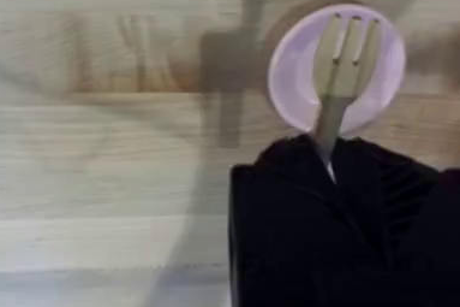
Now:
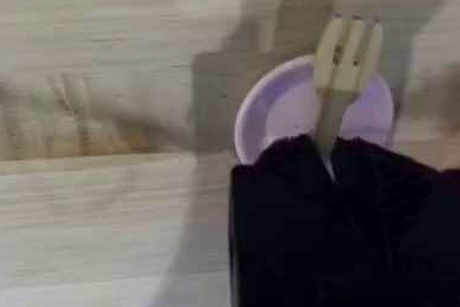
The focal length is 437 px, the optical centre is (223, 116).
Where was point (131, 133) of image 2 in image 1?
[180, 72]
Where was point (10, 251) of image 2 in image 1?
[67, 180]
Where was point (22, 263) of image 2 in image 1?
[76, 192]
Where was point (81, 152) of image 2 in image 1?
[137, 87]
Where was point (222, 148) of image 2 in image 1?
[258, 91]
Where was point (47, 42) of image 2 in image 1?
out of view
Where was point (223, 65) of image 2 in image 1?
[263, 14]
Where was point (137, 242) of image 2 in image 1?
[177, 179]
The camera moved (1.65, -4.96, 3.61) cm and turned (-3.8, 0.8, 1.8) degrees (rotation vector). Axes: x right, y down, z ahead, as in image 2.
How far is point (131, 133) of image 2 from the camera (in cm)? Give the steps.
In image 1: (180, 72)
Lens distortion: small
Without the rotation = (180, 72) rotated by (3.8, -0.8, -1.8) degrees = (172, 44)
Parallax in y = 44 - 133 = -89 px
Pixels from centre = 44 - 116 = -72 px
Depth = (focal length · move down - pixels from centre · move ahead) / parallax = (437 · (-4.96) - (-72) · 3.61) / (-89) = (-2167.52 - (-259.92)) / (-89) = -1907.6 / (-89) = 21.4 cm
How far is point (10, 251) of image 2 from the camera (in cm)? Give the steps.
In image 1: (67, 180)
Lens distortion: small
Without the rotation = (67, 180) rotated by (3.8, -0.8, -1.8) degrees = (63, 156)
Parallax in y = 156 - 251 = -95 px
Pixels from centre = 156 - 116 = 40 px
Depth = (focal length · move down - pixels from centre · move ahead) / parallax = (437 · (-4.96) - 40 · 3.61) / (-95) = (-2167.52 - 144.4) / (-95) = -2311.92 / (-95) = 24.3 cm
